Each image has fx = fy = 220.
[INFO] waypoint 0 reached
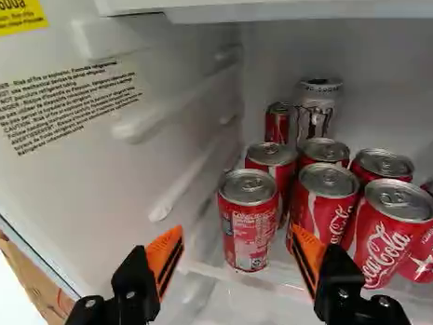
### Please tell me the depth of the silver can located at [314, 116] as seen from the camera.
Maybe 28.1 centimeters.

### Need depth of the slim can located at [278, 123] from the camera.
The slim can located at [278, 123] sits about 32.9 centimeters away.

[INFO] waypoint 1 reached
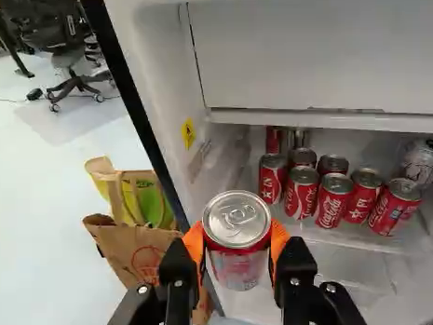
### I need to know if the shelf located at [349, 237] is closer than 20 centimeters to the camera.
no

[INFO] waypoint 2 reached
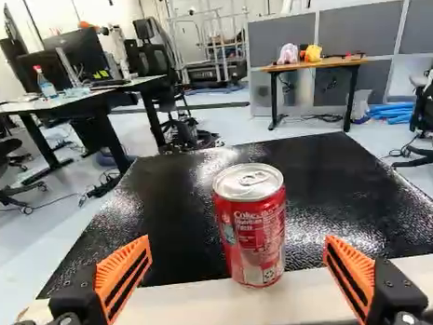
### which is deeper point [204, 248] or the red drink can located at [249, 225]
Point [204, 248] is further.

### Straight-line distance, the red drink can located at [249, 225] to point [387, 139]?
It's about 263.8 centimeters.

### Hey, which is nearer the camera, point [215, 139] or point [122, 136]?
That's point [215, 139].

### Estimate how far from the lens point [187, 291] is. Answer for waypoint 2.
Somewhere near 20.2 centimeters.

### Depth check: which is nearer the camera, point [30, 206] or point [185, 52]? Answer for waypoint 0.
Point [30, 206] is nearer the lens.

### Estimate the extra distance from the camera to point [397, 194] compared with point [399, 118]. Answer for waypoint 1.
Around 9.8 centimeters deeper.

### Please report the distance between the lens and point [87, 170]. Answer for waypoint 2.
Approximately 270.9 centimeters.

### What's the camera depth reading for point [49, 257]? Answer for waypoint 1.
Close to 94.7 centimeters.

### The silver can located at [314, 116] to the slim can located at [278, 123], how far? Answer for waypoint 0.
I get 5.9 centimeters.

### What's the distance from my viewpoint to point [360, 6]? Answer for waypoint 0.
Maybe 10.8 centimeters.

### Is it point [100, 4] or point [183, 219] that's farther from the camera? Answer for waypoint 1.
Point [183, 219] lies farther out.

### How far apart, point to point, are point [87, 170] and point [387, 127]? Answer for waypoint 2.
Looks like 344.4 centimeters.

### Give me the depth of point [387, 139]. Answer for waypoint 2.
215.3 centimeters, roughly.

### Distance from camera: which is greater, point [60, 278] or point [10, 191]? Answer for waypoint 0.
Probably point [60, 278].

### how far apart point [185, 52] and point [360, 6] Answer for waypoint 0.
Somewhere around 15.1 centimeters.

